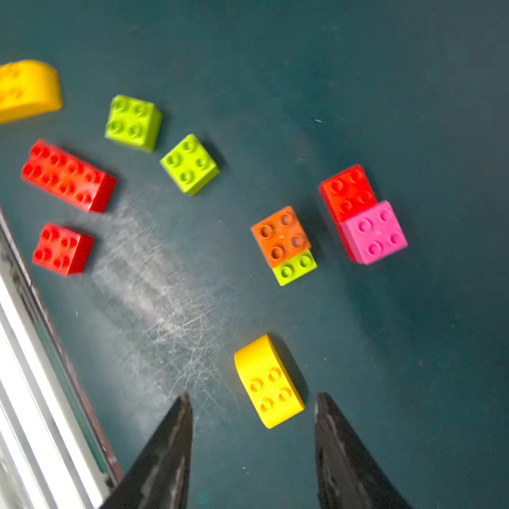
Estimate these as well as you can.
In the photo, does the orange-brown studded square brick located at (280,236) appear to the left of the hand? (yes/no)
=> no
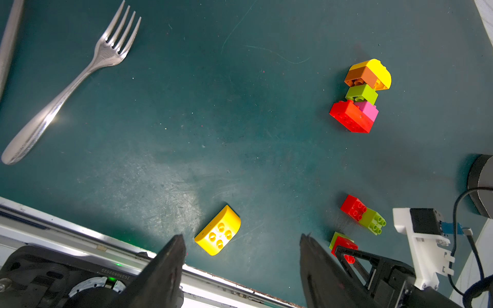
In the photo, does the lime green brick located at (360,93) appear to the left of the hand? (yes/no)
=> no
